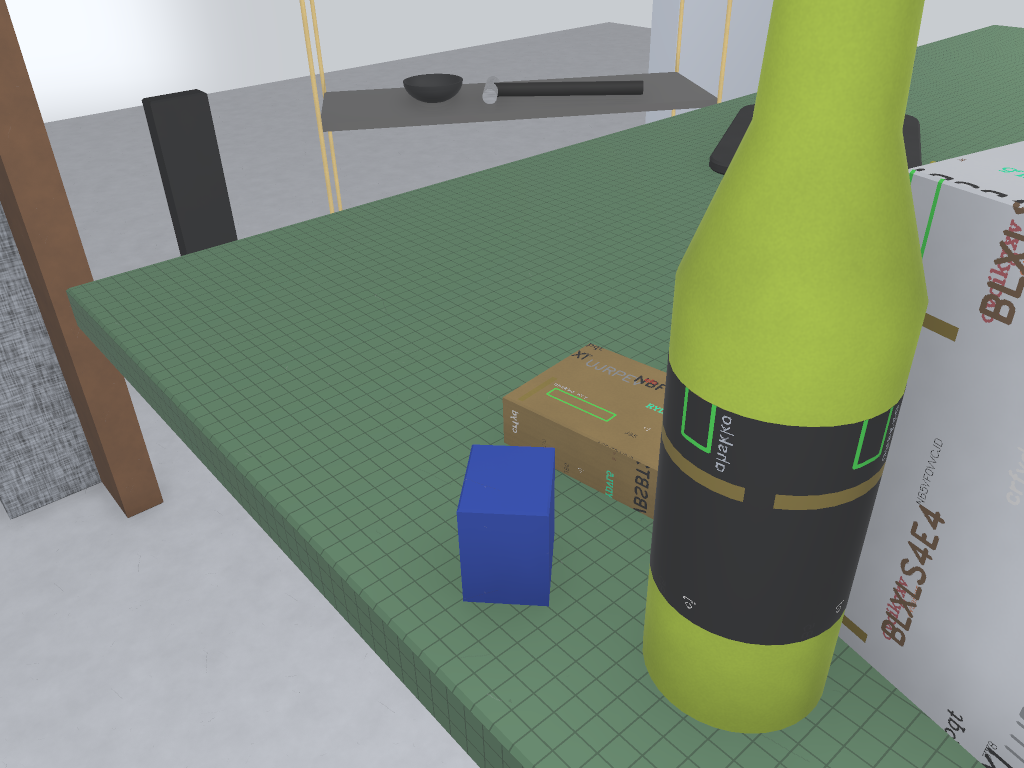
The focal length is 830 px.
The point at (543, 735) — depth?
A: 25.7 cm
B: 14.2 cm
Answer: A
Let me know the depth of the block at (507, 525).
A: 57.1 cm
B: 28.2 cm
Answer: B
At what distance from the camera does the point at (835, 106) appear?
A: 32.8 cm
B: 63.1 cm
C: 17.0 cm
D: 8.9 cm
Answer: C
